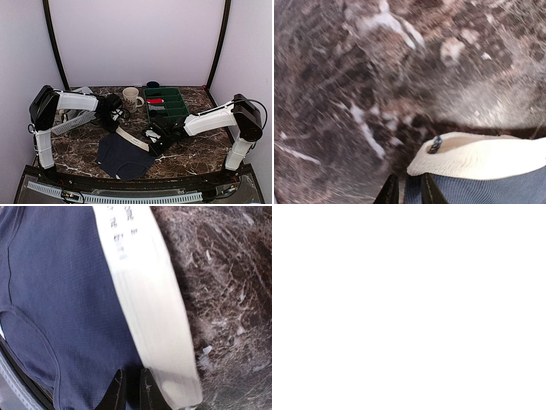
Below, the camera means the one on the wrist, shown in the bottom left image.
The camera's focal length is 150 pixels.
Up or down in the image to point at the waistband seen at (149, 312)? The gripper should go up.
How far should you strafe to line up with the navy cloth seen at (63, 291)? 0.053 m left, more or less.
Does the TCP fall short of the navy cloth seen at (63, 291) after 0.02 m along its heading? Yes.
